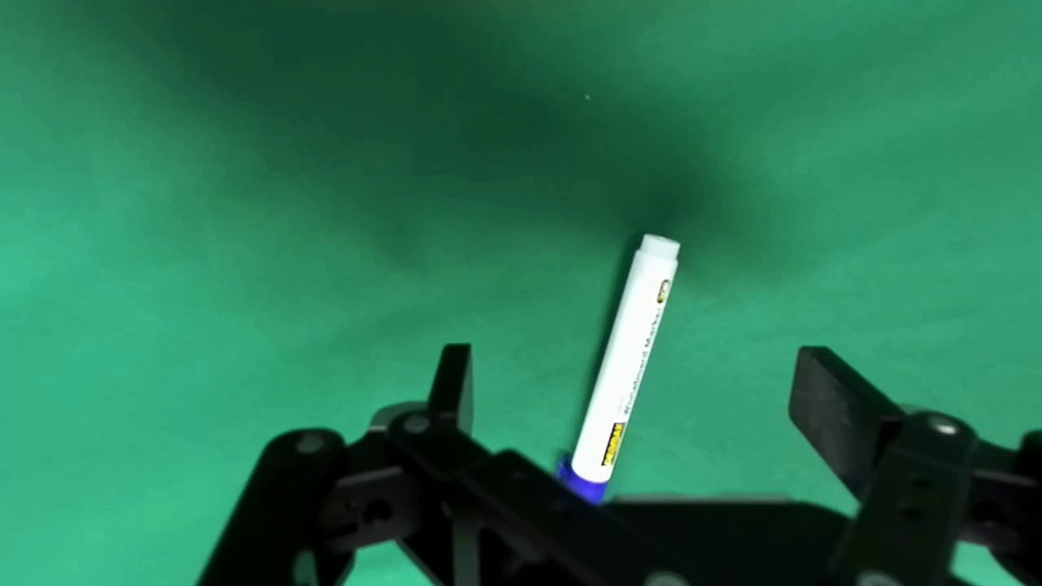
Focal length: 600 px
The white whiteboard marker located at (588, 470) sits 230 mm from the camera.
